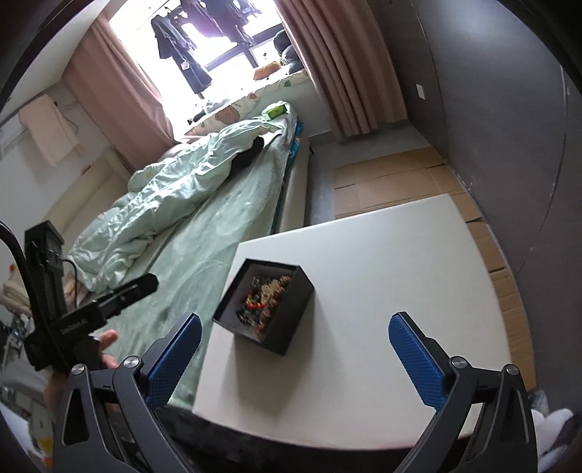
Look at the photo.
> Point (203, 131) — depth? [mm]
That's 1640 mm.
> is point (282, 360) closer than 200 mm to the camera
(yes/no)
no
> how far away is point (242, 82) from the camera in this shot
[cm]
Maybe 188.0 cm.
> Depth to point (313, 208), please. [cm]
Point (313, 208) sits about 120.0 cm away.
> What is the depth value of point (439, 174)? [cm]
I'd say 93.4 cm.
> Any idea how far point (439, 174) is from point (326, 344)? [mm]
Just about 1096 mm.
